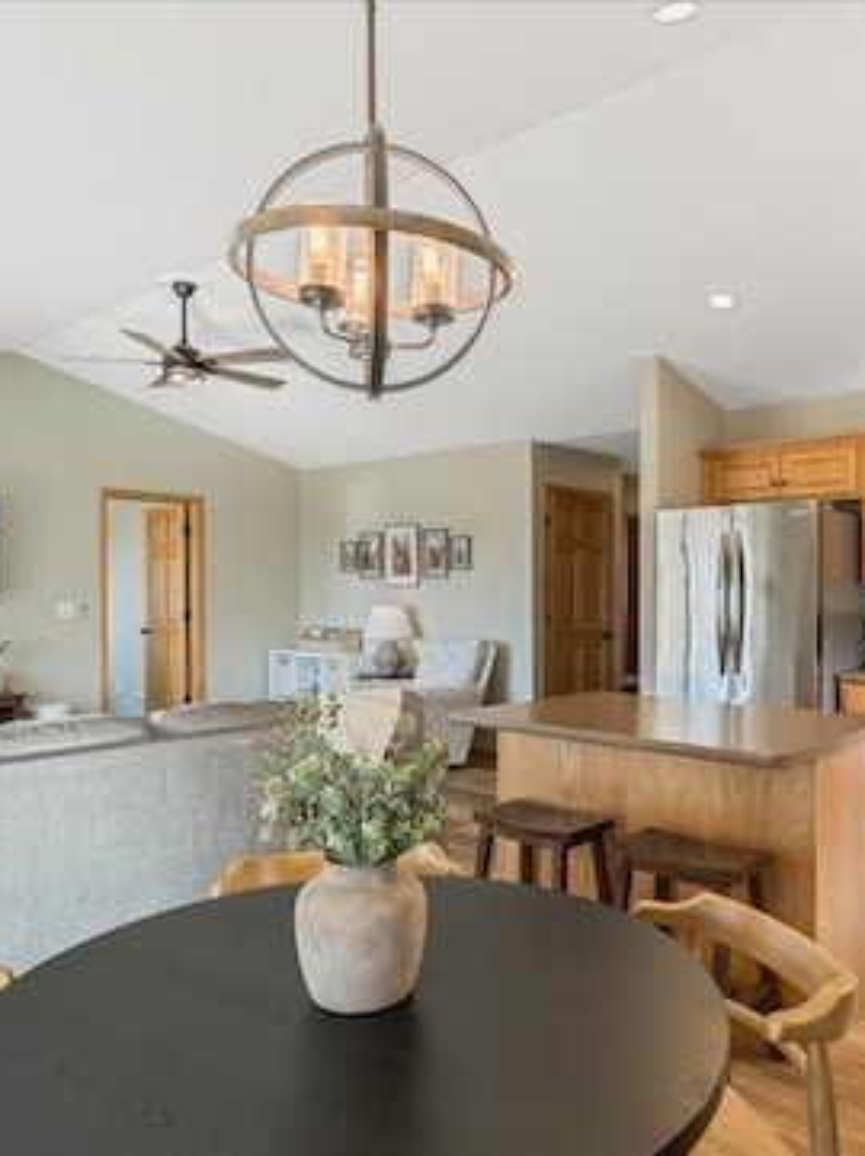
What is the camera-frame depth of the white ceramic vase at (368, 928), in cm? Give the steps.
Edges: (360, 866), (360, 1015)
Real span parallel to the image plane ≈ 20.7 cm
Span in pixels = 1015 - 866 = 149 px
Focal length ≈ 930 px
Distance from the camera = focal length * real span / span in pixels = 930 * 20.7 / 149 = 129.2 cm
